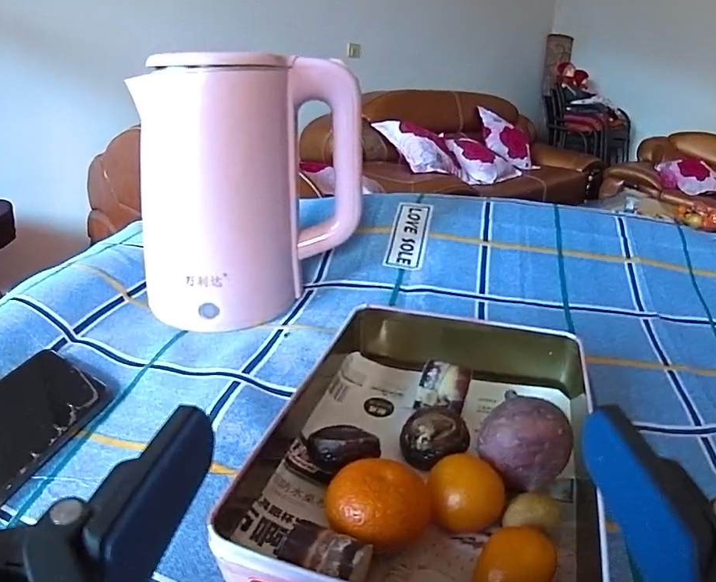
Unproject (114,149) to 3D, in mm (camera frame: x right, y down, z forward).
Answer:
(-873, -490, 1485)

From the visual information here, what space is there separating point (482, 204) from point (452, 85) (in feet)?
10.395

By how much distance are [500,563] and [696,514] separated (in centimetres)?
11.9

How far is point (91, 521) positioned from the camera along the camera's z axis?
0.067 metres

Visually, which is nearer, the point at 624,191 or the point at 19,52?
the point at 19,52

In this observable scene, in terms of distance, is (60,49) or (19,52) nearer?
(19,52)

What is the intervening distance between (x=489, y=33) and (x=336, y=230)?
3748mm

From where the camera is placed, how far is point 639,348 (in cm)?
34.4

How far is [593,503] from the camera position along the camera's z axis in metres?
0.182

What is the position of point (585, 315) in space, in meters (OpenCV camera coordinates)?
(0.200, 0.022, 0.389)

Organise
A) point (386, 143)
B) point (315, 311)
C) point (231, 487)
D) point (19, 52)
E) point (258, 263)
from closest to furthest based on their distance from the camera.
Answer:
point (231, 487) < point (258, 263) < point (315, 311) < point (19, 52) < point (386, 143)

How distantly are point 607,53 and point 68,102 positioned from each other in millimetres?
4316

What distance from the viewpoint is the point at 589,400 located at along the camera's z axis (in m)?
0.233

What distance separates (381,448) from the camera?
0.259 m

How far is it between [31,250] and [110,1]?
1188 millimetres

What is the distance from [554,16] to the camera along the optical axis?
3.880 meters

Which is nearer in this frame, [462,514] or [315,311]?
[462,514]

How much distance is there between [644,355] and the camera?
1.099 feet

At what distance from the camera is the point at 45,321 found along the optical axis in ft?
1.056

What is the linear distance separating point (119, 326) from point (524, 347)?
0.311 metres

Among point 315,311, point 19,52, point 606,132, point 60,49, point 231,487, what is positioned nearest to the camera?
point 231,487

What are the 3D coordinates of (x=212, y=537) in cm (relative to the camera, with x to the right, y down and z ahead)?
(-5.5, 9.0, 15.3)

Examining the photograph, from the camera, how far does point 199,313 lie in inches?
14.40
